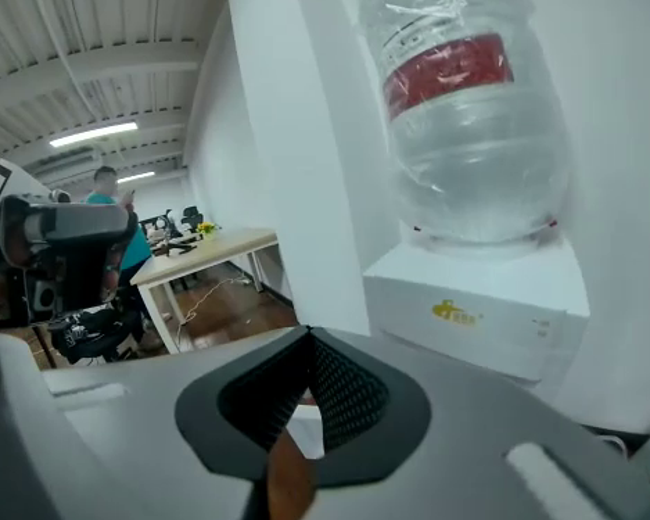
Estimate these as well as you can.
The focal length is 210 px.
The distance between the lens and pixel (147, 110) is 2331 mm.
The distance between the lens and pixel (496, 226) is 241 mm.
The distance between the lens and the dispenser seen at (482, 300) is 206 mm.
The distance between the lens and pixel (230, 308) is 2086 mm.
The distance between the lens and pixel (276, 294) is 2029 mm.
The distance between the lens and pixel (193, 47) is 1401 mm.
